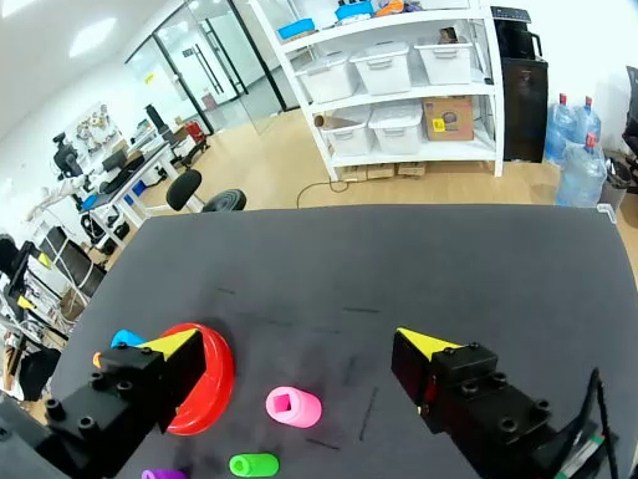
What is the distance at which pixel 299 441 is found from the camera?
214mm

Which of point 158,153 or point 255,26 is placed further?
point 255,26

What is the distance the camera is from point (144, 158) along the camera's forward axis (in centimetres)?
180.0

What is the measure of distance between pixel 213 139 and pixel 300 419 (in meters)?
4.583

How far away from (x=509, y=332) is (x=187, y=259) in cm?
55.9

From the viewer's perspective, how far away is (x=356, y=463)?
18.2 centimetres

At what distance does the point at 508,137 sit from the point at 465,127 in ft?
0.938

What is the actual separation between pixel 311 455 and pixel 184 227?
57.7 centimetres

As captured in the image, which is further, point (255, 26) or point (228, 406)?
point (255, 26)

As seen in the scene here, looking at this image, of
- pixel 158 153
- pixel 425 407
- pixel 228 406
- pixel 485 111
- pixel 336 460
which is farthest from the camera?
pixel 158 153

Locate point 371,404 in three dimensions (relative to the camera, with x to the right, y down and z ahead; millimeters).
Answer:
(54, 165, 222)

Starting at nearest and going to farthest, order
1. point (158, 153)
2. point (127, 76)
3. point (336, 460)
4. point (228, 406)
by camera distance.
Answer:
point (336, 460), point (228, 406), point (158, 153), point (127, 76)

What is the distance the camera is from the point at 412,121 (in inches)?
49.80

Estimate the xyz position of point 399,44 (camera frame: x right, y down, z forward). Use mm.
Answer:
(456, -1067, 1097)

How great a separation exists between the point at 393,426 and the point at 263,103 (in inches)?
169.27

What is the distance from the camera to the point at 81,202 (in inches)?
87.75

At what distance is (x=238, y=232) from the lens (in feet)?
1.631

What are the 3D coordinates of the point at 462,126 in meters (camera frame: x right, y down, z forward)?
(0.834, -0.653, 1.260)

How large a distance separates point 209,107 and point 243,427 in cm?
496.9

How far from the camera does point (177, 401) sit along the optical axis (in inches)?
2.80

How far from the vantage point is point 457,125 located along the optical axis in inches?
50.01

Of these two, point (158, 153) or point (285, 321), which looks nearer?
point (285, 321)

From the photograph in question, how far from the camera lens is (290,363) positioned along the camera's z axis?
283 mm
